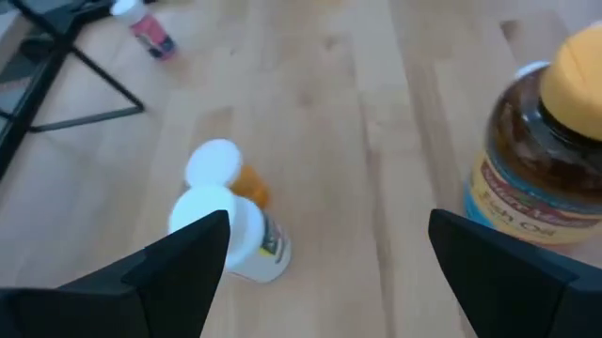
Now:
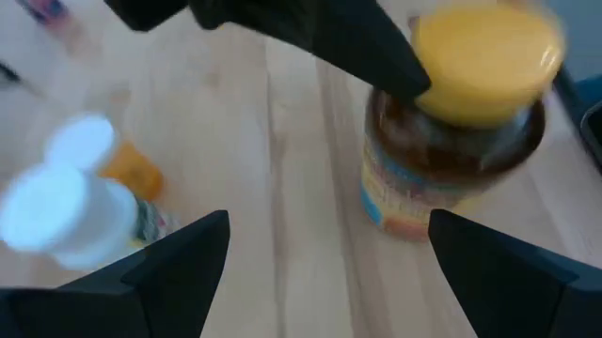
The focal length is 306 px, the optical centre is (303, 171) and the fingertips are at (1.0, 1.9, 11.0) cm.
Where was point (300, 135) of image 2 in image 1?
[396, 152]
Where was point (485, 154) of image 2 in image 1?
out of view
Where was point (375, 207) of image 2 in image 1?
[489, 221]
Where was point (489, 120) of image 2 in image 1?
out of view
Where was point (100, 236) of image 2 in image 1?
[239, 246]
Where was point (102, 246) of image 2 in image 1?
[239, 254]
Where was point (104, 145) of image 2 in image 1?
[234, 164]
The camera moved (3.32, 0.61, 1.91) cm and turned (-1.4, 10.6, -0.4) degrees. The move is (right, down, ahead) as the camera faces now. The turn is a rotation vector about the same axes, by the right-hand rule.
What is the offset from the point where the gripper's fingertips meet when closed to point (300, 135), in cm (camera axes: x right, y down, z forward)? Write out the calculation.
Same point in image 1: (396, 152)
Lens distortion: small
With the camera's turn undone = (396, 152) rotated by (1.4, -10.6, 0.4) degrees = (337, 146)
Shift in x = 337 - 300 = 37 px
Pixels from centre = 337 - 303 = 34 px
Depth = (focal length * move right - pixels from centre * move ahead) / shift = (306 * 3.32 - 34 * 1.91) / 37 = (1015.92 - 64.94) / 37 = 950.98 / 37 = 25.7 cm
Right of the camera = (x - centre x) * depth / focal length = (300 - 303) * 25.7 / 306 = -0.3 cm
Down from the camera = (y - centre y) * depth / focal length = (135 - 171) * 25.7 / 306 = -3.0 cm
Offset = (right, down, depth) - fingertips = (-0.3, -3.0, 25.7) - (1.0, 1.9, 11.0) = (-1.3, -4.9, 14.7) cm
Would closing now pinch that exact spot? no
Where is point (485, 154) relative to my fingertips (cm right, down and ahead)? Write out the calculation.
Same point in image 1: out of view, so can't triangulate
Depth by eye ~ 11.5 cm
Right of the camera = (x - centre x) * depth / focal length = (485 - 303) * 11.5 / 306 = 6.8 cm
Down from the camera = (y - centre y) * depth / focal length = (154 - 171) * 11.5 / 306 = -0.6 cm
Offset = (right, down, depth) - fingertips = (6.8, -0.6, 11.5) - (1.0, 1.9, 11.0) = (5.8, -2.5, 0.5) cm
Would closing now pinch that exact spot? no
